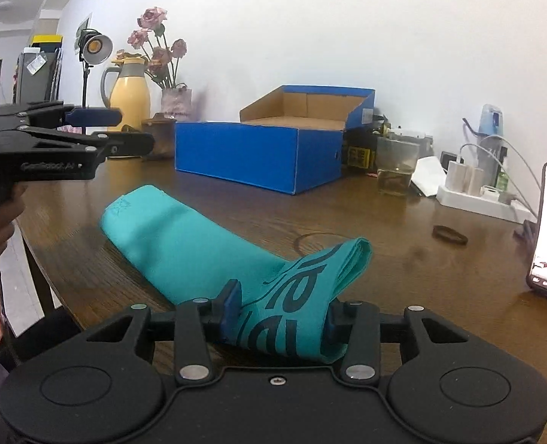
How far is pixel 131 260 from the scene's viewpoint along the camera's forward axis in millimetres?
199

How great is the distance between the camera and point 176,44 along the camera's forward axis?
828 millimetres

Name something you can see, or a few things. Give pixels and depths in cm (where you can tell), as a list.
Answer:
- glass (396, 165)
- power strip (476, 201): 43.9 cm
- dark hair tie (450, 233)
- yellow jug (128, 85): 67.2 cm
- blue cardboard box (265, 158): 44.6 cm
- teal shopping bag (189, 245)

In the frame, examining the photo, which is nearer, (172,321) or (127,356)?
(127,356)

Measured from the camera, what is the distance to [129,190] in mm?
419

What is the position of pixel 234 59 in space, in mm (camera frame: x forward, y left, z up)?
(928, 146, 602)

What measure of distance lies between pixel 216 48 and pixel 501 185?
1.067 meters

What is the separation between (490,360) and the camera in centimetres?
4.9

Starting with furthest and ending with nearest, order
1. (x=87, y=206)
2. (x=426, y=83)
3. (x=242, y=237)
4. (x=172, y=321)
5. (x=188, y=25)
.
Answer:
(x=188, y=25) → (x=426, y=83) → (x=87, y=206) → (x=242, y=237) → (x=172, y=321)

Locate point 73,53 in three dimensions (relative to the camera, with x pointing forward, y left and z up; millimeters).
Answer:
(1758, 1808, 1522)

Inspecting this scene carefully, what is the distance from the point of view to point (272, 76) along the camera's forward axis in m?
0.868

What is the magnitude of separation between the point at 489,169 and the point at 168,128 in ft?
2.704

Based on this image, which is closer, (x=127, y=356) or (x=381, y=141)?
(x=127, y=356)

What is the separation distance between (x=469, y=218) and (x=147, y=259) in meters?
0.481

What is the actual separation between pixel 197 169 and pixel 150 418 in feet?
1.743

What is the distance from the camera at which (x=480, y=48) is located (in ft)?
1.604

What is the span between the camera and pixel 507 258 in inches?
10.31

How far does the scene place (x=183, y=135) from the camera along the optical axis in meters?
0.535
